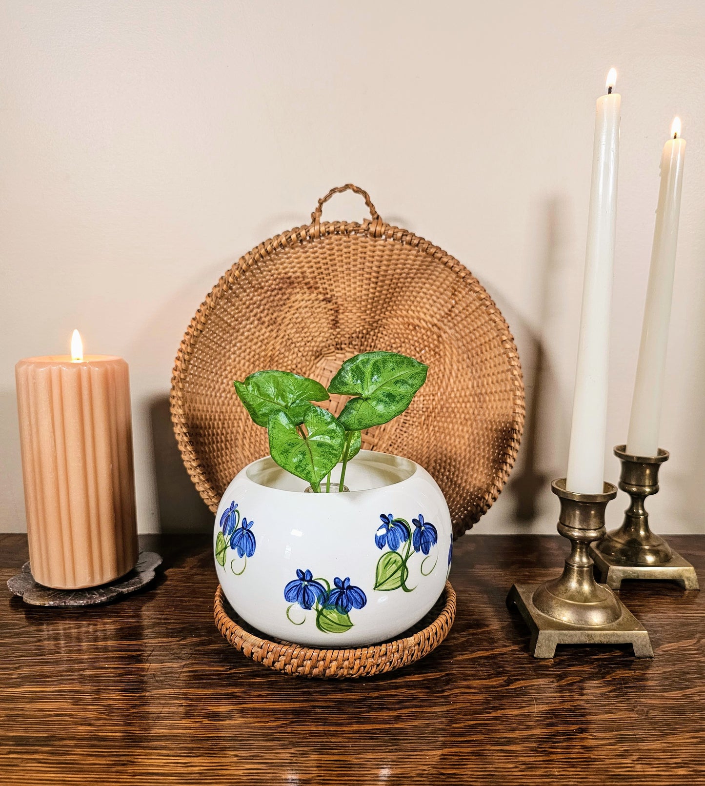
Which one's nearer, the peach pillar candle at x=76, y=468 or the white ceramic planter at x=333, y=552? That's the white ceramic planter.
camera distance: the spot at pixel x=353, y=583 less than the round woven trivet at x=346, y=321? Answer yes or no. Yes
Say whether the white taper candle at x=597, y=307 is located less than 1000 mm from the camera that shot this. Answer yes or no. Yes
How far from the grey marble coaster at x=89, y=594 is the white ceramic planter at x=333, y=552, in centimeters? Around 20.9 cm.
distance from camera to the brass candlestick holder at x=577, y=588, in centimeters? 54.0 cm, roughly.
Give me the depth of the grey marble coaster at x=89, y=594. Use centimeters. It's roughly 58.7 cm from the lens.
